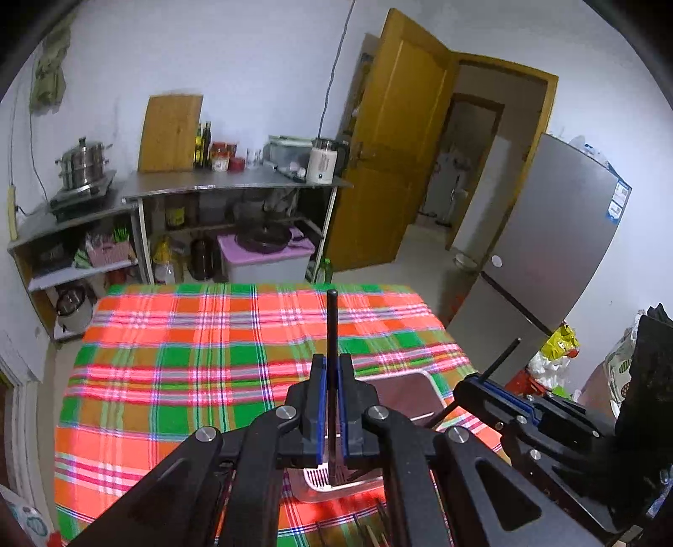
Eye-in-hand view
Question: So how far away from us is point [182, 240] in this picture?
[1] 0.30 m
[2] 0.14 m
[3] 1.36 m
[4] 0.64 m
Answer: [3]

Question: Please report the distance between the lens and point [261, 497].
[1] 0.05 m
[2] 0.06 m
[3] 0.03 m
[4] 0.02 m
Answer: [1]

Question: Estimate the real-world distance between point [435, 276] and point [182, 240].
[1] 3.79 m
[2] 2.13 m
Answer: [2]

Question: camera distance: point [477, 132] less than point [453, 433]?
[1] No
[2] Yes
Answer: [1]

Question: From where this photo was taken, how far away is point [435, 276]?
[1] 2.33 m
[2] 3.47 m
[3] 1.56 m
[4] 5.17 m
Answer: [1]

